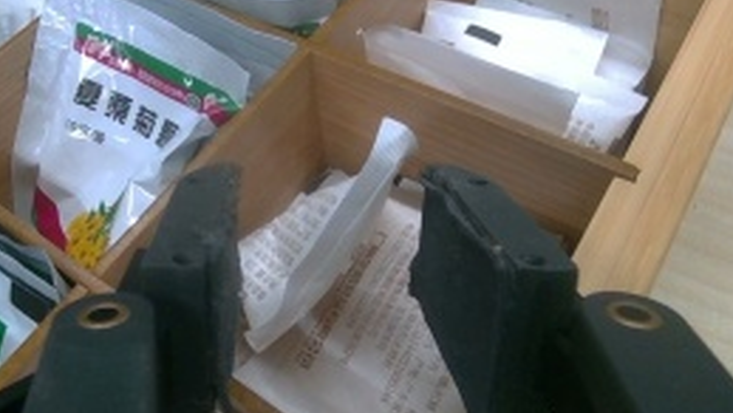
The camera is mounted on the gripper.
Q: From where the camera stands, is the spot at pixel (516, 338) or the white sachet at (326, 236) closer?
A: The spot at pixel (516, 338)
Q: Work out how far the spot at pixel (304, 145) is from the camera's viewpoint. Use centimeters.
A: 15.4cm
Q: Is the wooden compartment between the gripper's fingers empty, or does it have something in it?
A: It has white packets with printed writing in it.
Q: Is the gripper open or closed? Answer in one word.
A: Open
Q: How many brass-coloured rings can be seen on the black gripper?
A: Two
